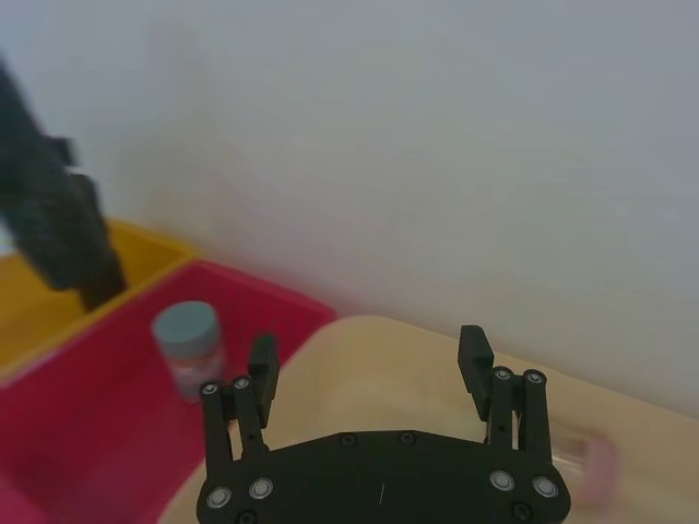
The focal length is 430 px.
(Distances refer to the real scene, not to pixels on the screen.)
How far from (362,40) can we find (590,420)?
1.023ft

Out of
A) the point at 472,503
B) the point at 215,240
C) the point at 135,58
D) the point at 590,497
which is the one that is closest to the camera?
the point at 472,503

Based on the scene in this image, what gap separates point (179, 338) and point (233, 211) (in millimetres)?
158

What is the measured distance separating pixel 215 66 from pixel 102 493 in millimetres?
347

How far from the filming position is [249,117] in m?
0.371

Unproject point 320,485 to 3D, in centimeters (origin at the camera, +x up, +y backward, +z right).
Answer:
(-5.3, -10.0, -0.7)

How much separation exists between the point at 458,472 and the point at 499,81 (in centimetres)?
23.6

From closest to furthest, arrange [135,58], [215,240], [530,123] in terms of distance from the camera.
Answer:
1. [530,123]
2. [135,58]
3. [215,240]

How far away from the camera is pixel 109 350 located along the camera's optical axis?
37.5 cm

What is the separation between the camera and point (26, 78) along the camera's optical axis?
50.8cm

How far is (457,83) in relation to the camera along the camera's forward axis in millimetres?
273

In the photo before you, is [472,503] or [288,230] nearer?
[472,503]

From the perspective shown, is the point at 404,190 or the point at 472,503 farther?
the point at 404,190

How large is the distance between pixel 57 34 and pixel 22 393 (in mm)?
363

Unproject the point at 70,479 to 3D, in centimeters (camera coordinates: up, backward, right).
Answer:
(-16.4, -32.0, -21.1)

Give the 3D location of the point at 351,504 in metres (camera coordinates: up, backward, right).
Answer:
(-0.054, -0.095, 0.000)

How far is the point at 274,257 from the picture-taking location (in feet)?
1.455

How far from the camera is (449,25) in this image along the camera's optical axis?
0.854 feet

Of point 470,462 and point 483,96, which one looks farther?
point 483,96

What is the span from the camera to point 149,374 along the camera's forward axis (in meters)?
0.401

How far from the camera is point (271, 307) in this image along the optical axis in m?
0.406

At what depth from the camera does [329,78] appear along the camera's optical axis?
316 millimetres

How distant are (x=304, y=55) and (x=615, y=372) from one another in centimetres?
32.9
